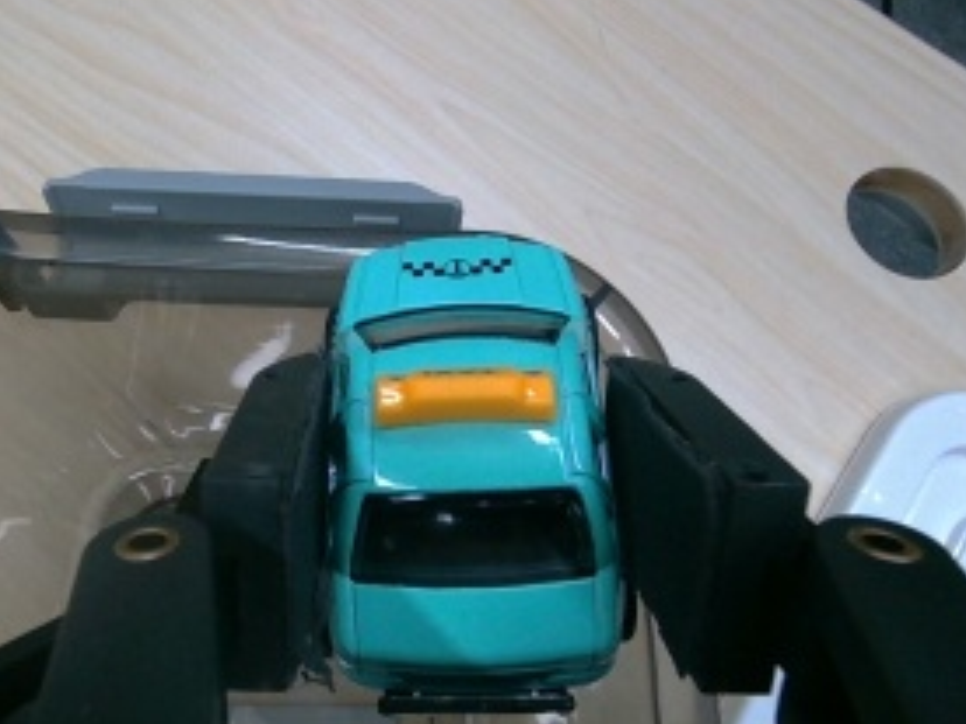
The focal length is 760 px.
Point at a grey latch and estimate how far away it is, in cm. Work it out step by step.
Position in the image: (253, 201)
Edges: (43, 191), (459, 211)
Apparent size = √((459 - 43)² + (211 - 191)²) = 416 px
True size ≈ 8.9 cm
Depth = focal length · true size / apparent size = 760 · 8.9 / 416 = 16.3 cm
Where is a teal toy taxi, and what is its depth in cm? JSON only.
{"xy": [467, 470], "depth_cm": 8.6}
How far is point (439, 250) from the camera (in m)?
0.111
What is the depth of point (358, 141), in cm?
29.9
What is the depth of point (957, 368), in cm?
27.8
